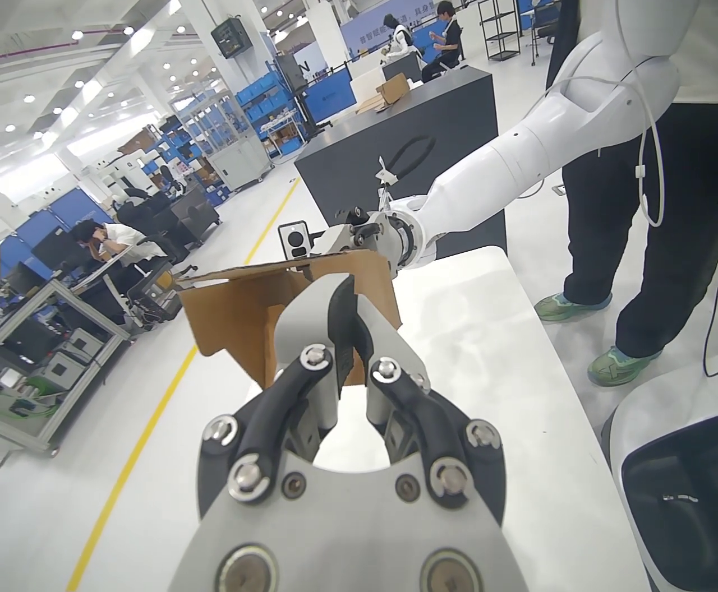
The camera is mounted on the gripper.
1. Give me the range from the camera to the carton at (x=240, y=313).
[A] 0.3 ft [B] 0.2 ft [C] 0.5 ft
C
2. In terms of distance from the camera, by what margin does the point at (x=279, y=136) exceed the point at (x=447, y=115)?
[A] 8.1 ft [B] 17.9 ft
B
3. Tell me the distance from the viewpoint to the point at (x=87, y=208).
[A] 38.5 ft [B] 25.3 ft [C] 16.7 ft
C
